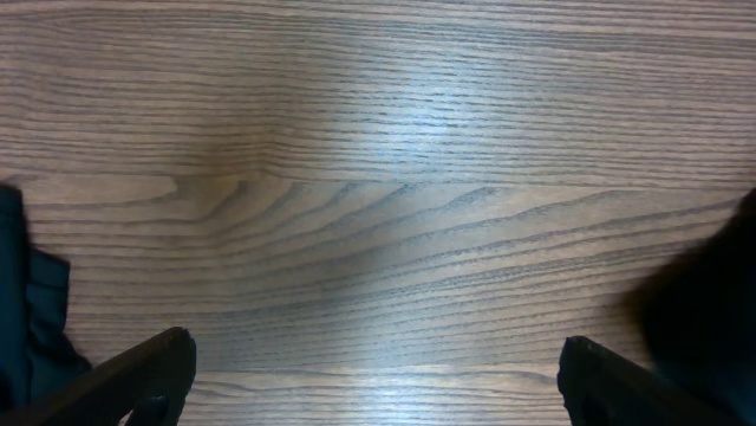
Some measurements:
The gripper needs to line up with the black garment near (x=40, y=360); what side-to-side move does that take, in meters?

left 0.192 meters

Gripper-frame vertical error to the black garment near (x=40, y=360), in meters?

down 0.097 meters

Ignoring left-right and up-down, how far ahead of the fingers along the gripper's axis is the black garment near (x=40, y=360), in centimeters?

8.6 centimeters

